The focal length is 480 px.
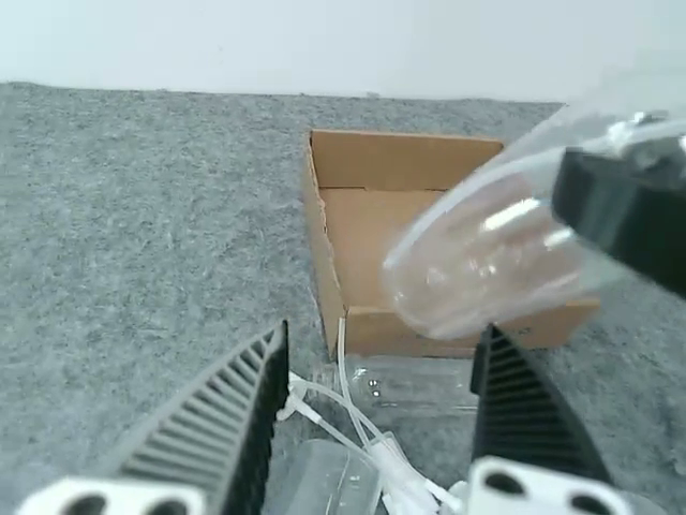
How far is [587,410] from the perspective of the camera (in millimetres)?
293

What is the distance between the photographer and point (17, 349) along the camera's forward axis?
0.255 meters

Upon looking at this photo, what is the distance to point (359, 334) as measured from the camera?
0.852 feet

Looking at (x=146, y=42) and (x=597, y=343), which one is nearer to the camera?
(x=597, y=343)

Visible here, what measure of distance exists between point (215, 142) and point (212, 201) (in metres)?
0.070

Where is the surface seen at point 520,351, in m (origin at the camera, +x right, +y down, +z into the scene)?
(0.041, 0.021, 0.112)

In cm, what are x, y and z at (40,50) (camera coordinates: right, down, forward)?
(-23.9, -16.5, 38.2)

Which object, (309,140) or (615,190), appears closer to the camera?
(615,190)

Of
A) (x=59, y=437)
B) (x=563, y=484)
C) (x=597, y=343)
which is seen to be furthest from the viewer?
(x=597, y=343)

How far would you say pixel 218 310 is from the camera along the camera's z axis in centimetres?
29.1

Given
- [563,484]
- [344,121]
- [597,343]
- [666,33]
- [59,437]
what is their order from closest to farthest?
[563,484], [59,437], [597,343], [344,121], [666,33]

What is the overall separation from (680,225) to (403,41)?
1.422 ft

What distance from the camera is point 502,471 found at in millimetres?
77

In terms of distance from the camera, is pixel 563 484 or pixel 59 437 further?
pixel 59 437

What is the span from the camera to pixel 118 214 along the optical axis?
12.89 inches

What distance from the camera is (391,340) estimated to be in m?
0.271

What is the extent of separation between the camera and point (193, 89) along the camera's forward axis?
1.443 feet

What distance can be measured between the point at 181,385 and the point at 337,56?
1.080ft

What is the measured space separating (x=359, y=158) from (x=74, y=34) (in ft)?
0.806

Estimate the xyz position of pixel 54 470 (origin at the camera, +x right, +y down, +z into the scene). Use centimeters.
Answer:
(-13.2, 9.6, 22.1)

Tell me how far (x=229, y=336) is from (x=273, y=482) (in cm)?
8.5

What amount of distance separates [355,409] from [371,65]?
1.102ft

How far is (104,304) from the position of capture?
0.281 m
